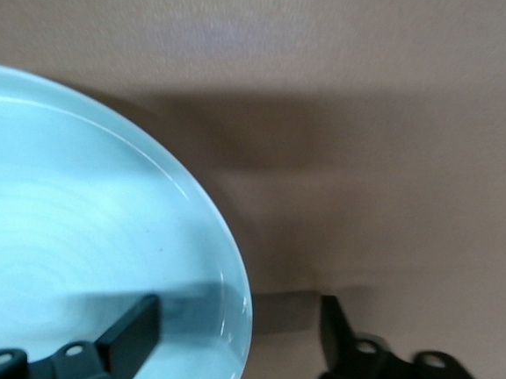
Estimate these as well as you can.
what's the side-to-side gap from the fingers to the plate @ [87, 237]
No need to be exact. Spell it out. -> Left six centimetres
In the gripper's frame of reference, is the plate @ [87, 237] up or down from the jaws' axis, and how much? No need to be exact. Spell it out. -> Up four centimetres
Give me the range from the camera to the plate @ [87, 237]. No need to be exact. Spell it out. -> Fourteen centimetres
